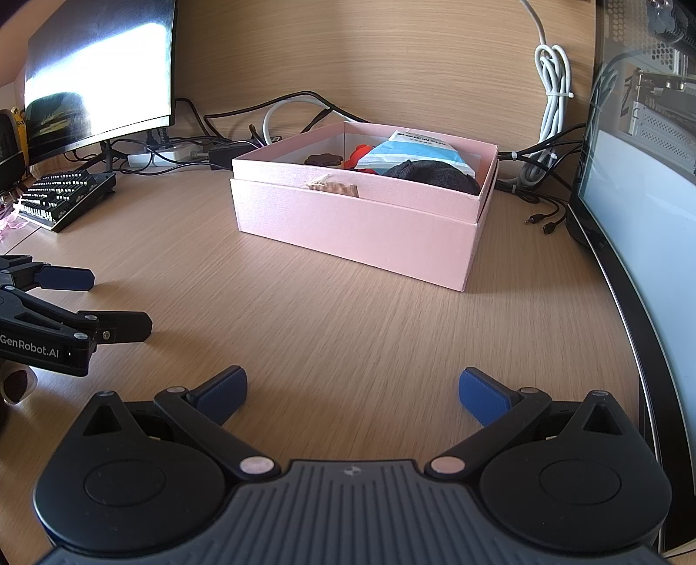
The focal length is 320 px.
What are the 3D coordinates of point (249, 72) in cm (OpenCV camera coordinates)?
(-17.0, -36.6, 42.4)

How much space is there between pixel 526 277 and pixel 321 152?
0.824 feet

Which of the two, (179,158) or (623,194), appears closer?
(623,194)

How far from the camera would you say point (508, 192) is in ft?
1.215

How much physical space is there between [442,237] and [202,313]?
6.28 inches

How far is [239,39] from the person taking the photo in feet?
1.280

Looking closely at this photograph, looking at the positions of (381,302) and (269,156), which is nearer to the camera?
(381,302)

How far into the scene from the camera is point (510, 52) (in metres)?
0.294

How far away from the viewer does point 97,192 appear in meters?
0.360

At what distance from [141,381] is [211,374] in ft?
0.145

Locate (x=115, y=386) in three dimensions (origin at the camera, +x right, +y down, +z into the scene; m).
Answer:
(-0.134, 0.052, 0.142)

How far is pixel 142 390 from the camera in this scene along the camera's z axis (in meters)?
0.142

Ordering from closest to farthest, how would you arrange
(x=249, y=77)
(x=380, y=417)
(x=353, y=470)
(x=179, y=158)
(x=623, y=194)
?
(x=353, y=470), (x=380, y=417), (x=623, y=194), (x=249, y=77), (x=179, y=158)

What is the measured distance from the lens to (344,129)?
372 mm

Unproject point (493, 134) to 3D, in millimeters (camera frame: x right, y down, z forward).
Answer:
(192, -217, 370)

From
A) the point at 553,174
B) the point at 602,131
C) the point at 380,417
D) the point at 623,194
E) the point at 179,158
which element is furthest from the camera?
the point at 179,158

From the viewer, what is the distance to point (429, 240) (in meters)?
0.202

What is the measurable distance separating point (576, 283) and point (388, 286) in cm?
15.5

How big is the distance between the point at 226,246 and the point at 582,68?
0.471 metres

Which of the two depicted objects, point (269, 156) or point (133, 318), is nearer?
point (133, 318)

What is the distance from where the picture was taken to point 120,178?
0.481 meters

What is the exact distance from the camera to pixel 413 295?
0.204 m

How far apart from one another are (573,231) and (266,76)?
1.593ft
